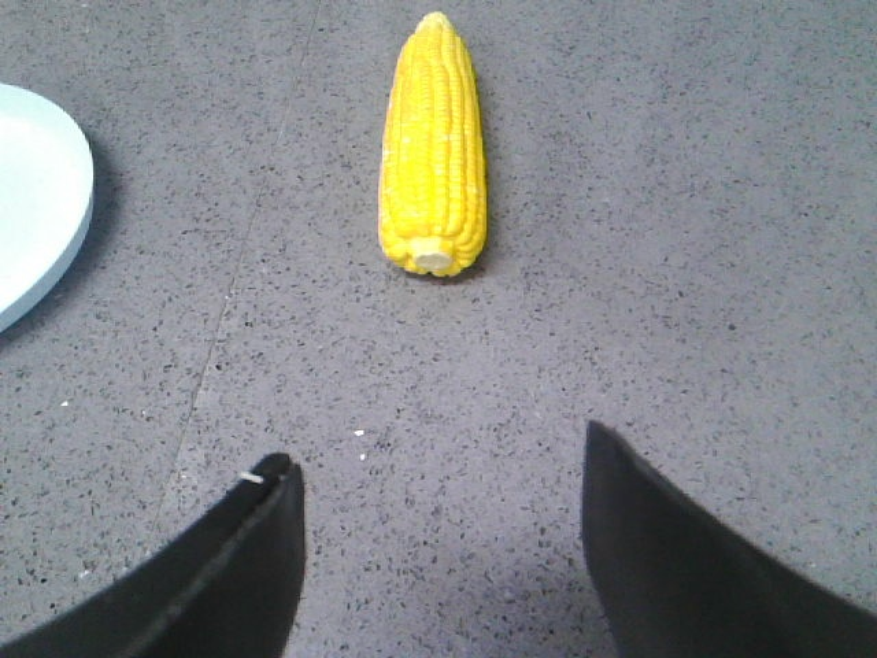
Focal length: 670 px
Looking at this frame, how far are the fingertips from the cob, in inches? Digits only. 8.2
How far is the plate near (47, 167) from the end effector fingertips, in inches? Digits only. 13.3
